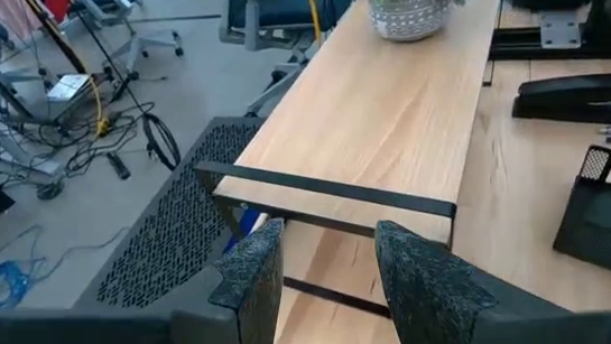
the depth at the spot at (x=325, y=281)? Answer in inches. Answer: It's roughly 15.6 in from the lens.
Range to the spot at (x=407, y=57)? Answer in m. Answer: 0.401 m from the camera.
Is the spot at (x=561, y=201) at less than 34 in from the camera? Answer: Yes
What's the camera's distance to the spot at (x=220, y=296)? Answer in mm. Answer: 62 mm from the camera.
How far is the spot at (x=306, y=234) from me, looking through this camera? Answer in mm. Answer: Approximately 446 mm.
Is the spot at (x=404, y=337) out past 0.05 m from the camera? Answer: Yes
